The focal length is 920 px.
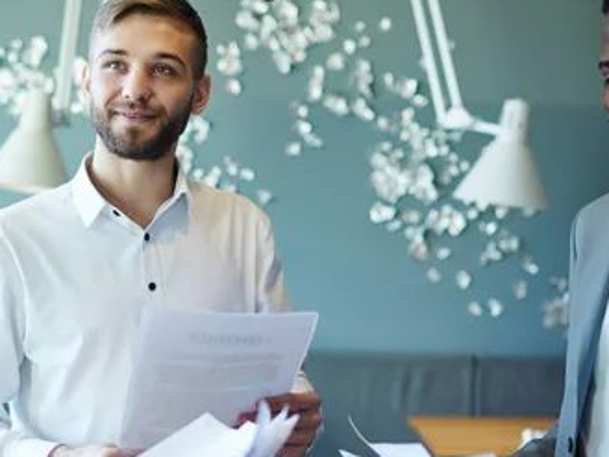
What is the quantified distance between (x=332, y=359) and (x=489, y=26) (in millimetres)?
1572

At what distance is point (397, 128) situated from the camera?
397cm

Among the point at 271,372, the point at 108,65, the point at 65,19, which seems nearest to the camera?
the point at 271,372

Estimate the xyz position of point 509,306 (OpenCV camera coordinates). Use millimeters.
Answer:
(893, 340, 4049)

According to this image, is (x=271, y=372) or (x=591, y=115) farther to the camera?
(x=591, y=115)

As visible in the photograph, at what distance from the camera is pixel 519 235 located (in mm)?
4031

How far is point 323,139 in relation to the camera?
3.96m

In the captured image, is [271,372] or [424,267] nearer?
[271,372]

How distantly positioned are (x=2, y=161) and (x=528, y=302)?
226cm

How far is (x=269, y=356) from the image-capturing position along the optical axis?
1.44 m

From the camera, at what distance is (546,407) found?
154 inches

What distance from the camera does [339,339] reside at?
4.03m

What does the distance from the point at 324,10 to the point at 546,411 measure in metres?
1.94

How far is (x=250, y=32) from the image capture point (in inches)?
154

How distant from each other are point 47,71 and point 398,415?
208 cm

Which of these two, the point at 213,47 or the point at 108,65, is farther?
the point at 213,47

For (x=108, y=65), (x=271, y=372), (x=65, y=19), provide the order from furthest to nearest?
(x=65, y=19) > (x=108, y=65) > (x=271, y=372)

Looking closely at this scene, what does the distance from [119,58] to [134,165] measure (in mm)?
229

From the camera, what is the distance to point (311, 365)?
154 inches

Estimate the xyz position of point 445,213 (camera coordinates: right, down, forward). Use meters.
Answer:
(0.60, -0.06, 4.00)

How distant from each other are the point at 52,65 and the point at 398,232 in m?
1.63

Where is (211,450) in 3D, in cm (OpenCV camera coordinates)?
(-10, 24, 99)

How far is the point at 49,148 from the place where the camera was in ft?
11.0
